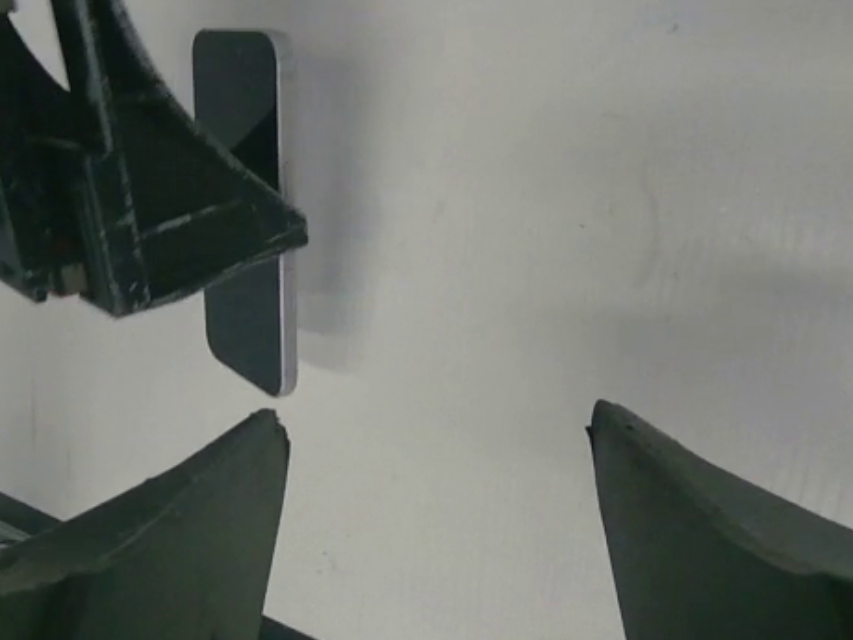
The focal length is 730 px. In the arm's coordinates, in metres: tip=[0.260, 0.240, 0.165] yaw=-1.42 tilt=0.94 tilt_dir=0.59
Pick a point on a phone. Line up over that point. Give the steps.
Phone: pixel (240, 65)
Spot straight below the gripper: (642, 359)
Error right in the image ≈ -0.139 m
Error up in the image ≈ 0.114 m
Image right, in the arm's axes = (cos(yaw), sin(yaw)) = (cos(-1.42), sin(-1.42)) = (0.150, -0.989)
Image up, in the arm's axes = (-sin(yaw), cos(yaw)) = (0.989, 0.150)
Move = error right × image right + error up × image up = -0.139 × (0.150, -0.989) + 0.114 × (0.989, 0.150) = (0.092, 0.155) m
Goal = tip + move = (0.260, 0.240) + (0.092, 0.155) = (0.352, 0.395) m
Length of the move = √(0.092² + 0.155²) = 0.180 m
Lined up to begin with (within 0.02 m)? 0.180 ≥ 0.02, so no
